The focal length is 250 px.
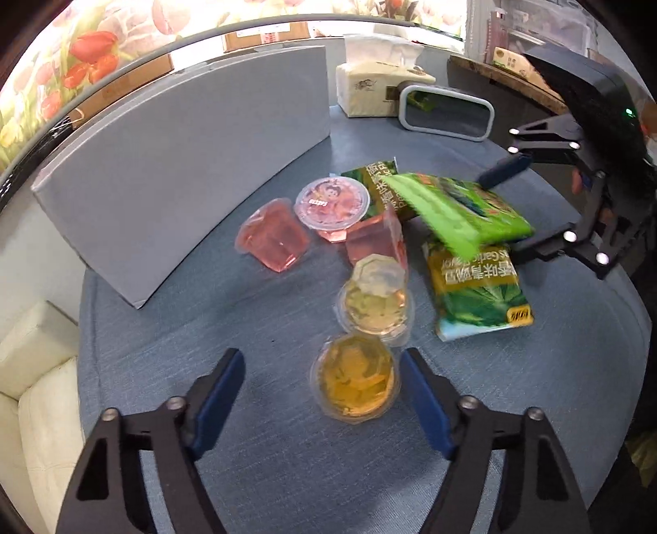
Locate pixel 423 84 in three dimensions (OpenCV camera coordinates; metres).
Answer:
(0.133, -0.269, 0.241)

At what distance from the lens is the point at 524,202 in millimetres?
201

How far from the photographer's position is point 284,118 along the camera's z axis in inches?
7.79

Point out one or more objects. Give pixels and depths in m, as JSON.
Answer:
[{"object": "blue cloth", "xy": [205, 329], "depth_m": 0.146}, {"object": "pale yellow jelly cup", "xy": [375, 304], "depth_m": 0.127}, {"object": "grey-rimmed tray", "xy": [445, 111], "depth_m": 0.250}, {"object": "tissue pack", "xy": [369, 88], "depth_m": 0.271}, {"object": "orange jelly cup", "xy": [355, 380], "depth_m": 0.111}, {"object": "grey box", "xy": [184, 181], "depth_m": 0.146}]

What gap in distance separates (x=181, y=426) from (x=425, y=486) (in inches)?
4.55

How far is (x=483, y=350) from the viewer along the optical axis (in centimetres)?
12.7

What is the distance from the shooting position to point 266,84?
0.157 m

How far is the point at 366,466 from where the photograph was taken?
100 mm

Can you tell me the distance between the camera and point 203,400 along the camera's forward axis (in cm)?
7.3

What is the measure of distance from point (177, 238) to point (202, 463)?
15.2 centimetres

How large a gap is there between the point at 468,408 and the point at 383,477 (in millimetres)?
63

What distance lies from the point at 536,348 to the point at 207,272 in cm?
23.9

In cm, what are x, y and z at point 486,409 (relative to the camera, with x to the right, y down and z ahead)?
(5.5, 4.3, 6.5)

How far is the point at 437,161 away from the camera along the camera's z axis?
0.238 m

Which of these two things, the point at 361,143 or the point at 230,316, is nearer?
the point at 230,316

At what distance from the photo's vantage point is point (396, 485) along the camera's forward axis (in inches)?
3.64

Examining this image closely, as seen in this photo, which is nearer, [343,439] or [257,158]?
[343,439]

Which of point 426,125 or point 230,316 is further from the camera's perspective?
point 426,125
